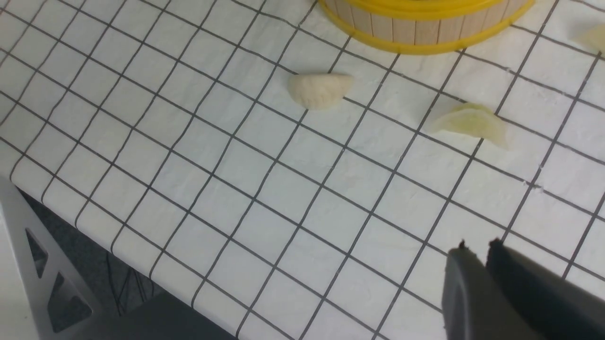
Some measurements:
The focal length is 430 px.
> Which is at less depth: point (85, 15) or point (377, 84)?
Point (377, 84).
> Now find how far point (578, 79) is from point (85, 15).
490 millimetres.
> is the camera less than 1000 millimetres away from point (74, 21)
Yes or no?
Yes.
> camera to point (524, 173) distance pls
340 millimetres.
